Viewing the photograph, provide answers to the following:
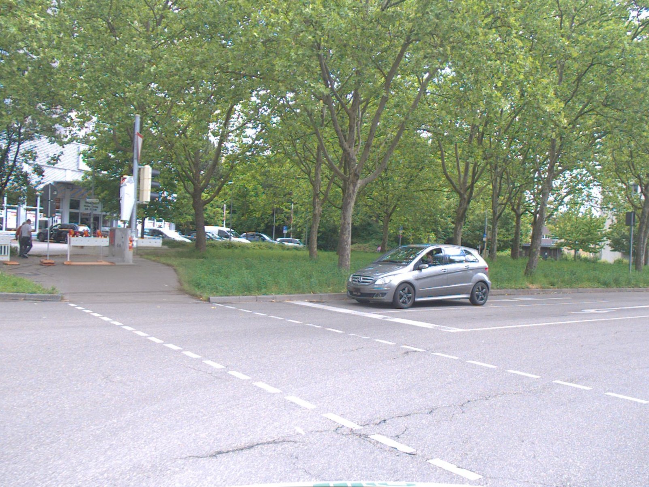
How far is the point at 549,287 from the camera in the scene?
24.1 m

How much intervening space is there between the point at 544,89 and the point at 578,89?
3.79m

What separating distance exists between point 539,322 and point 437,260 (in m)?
4.53

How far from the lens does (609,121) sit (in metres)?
26.0

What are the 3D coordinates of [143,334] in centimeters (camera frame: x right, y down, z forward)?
(-284, 136, 1034)

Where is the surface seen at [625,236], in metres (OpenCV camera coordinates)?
(30.37, -0.65, 65.77)

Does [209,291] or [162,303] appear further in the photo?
[209,291]

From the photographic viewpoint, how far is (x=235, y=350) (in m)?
9.14

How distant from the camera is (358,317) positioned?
13903 millimetres

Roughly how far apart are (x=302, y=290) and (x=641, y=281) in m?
17.9

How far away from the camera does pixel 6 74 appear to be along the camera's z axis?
19542 millimetres

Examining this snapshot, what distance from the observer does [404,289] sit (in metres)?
16.4

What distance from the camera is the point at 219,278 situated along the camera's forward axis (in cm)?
1748

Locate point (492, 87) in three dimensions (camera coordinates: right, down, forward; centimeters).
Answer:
(387, -342, 1503)

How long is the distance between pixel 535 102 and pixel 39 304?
1429 cm

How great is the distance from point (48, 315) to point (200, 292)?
16.2 feet

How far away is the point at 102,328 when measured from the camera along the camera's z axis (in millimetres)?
10823

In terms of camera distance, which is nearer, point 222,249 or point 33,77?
point 33,77

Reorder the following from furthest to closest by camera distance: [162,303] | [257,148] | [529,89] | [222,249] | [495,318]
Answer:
[222,249], [257,148], [529,89], [162,303], [495,318]

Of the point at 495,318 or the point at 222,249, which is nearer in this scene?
the point at 495,318

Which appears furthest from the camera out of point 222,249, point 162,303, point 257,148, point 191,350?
point 222,249

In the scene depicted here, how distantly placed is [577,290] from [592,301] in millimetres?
4983

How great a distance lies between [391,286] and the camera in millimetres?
16139
